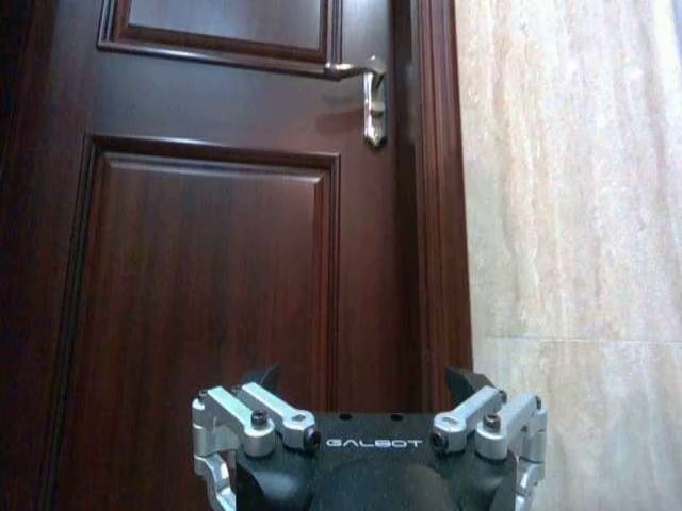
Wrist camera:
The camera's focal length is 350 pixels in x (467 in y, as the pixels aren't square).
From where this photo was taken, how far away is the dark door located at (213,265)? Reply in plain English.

Roughly 59.9 cm.

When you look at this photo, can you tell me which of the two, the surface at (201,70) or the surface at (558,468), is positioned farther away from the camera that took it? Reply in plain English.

That would be the surface at (201,70).

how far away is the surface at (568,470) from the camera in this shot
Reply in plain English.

Maybe 53.7 cm.

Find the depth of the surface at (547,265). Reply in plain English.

About 58.9 cm.

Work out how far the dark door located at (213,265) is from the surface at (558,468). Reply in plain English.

Approximately 60.8 cm.

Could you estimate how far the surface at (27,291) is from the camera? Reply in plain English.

I'd estimate 54.5 cm.

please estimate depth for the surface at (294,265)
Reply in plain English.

The depth is 62.1 cm.

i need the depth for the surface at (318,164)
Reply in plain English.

I'd estimate 65.5 cm.

